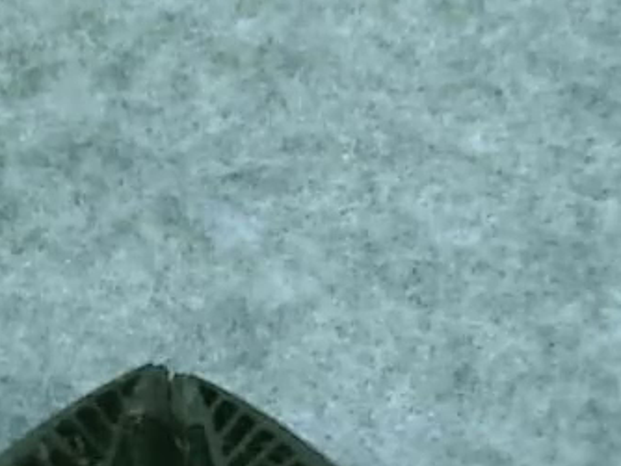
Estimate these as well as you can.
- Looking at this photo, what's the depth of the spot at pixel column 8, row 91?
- About 5.9in.
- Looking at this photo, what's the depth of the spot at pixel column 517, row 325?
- About 5.7in.
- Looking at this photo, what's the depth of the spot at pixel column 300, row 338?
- About 5.6in.
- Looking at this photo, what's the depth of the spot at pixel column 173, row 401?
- About 4.6in.
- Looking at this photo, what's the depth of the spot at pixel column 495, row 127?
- About 6.0in.
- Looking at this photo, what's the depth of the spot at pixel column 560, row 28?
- About 6.2in.
